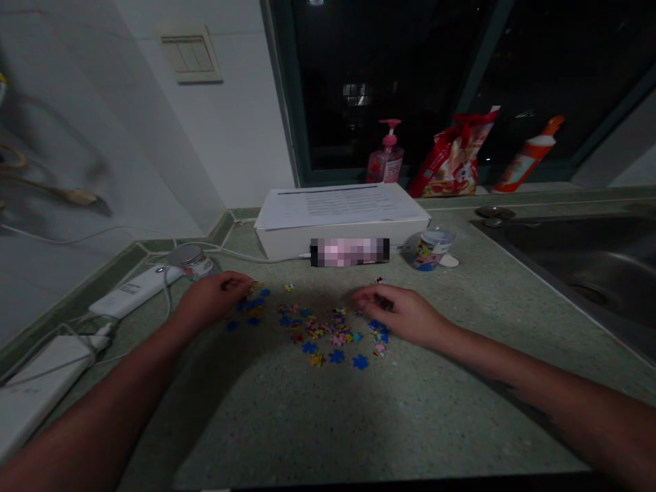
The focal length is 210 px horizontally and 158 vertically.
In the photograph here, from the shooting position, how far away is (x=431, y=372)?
0.29m

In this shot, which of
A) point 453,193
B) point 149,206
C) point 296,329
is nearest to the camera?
point 296,329

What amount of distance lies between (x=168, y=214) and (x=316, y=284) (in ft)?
1.19

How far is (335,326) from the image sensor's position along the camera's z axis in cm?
34.9

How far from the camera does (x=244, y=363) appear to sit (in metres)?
0.31

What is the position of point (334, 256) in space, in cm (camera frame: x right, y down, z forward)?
(1.3, 3.0, 45.6)

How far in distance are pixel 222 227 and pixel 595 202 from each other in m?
1.13

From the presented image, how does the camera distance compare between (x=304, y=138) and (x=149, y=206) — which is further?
(x=304, y=138)

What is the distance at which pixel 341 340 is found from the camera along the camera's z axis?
329 millimetres

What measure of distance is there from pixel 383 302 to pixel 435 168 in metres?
0.50

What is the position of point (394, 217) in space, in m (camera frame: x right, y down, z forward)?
(0.128, -0.072, 0.411)

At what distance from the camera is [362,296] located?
31.9cm

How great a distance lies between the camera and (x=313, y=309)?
375 millimetres

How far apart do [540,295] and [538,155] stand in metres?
0.49

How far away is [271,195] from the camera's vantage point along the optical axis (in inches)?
20.64

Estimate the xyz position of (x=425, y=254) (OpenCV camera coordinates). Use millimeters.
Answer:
(184, 20, 404)

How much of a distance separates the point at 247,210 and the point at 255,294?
1.302ft

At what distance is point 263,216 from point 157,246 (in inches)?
13.42

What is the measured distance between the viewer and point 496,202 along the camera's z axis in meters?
0.67

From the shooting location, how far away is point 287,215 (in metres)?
0.44

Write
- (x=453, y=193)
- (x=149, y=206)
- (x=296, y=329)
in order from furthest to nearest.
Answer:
(x=453, y=193)
(x=149, y=206)
(x=296, y=329)

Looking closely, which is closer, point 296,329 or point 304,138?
point 296,329
